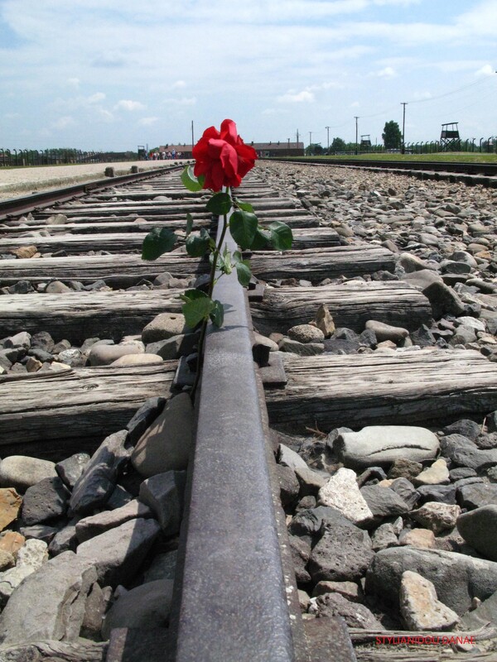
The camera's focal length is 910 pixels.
**Question:** What distance is the red rose from the camera at?
**Answer:** ~118 cm

**Question:** Depth to the gray stone at pixel (x=385, y=445), please.
**Answer:** ~121 cm

**Question:** Order pixel (x=371, y=415) and the white rock at pixel (x=423, y=605) by distance to the camera: which is closest?
**Answer:** the white rock at pixel (x=423, y=605)

**Question:** What's the as-the-crow-flies distance from the white rock at pixel (x=423, y=605) to the gray stone at pixel (x=385, y=445)?
**Answer:** ~31 cm

**Question:** Report the point-to-point distance between pixel (x=62, y=339) and pixel (x=468, y=410).
**Answer:** ~79 cm

**Question:** Give me the depth of pixel (x=62, y=339).
**Answer:** ~172 cm

**Question:** how far is it the red rose at pixel (x=223, y=156) to pixel (x=371, y=415)
**Answer:** ~42 cm

